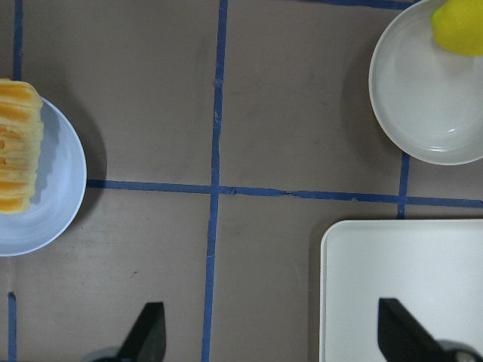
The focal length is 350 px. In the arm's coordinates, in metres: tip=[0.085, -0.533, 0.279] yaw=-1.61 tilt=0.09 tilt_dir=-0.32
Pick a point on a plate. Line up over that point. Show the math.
Plate: pixel (27, 230)
Spot straight below the gripper: (248, 225)
Offset right in the image ≈ -0.273 m
Offset up in the image ≈ 0.002 m
Image right, in the arm's axes = (cos(yaw), sin(yaw)) = (cos(-1.61), sin(-1.61)) = (-0.039, -0.999)
Image up, in the arm's axes = (-sin(yaw), cos(yaw)) = (0.999, -0.039)
Move = offset right × image right + offset up × image up = -0.273 × (-0.039, -0.999) + 0.002 × (0.999, -0.039) = (0.013, 0.273) m
Target = tip + move = (0.085, -0.533) + (0.013, 0.273) = (0.098, -0.260) m
Length of the move = √(0.013² + 0.273²) = 0.273 m
Lined up already (within 0.02 m)? 0.273 ≥ 0.02, so no
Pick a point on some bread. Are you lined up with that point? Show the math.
Bread: pixel (20, 102)
Spot straight below the gripper: (248, 225)
Offset right in the image ≈ -0.245 m
Offset up in the image ≈ 0.148 m
Image right, in the arm's axes = (cos(yaw), sin(yaw)) = (cos(-1.61), sin(-1.61)) = (-0.039, -0.999)
Image up, in the arm's axes = (-sin(yaw), cos(yaw)) = (0.999, -0.039)
Move = offset right × image right + offset up × image up = -0.245 × (-0.039, -0.999) + 0.148 × (0.999, -0.039) = (0.157, 0.239) m
Target = tip + move = (0.085, -0.533) + (0.157, 0.239) = (0.242, -0.294) m
Length of the move = √(0.157² + 0.239²) = 0.286 m
Lined up (within 0.02 m)? 0.286 ≥ 0.02, so no
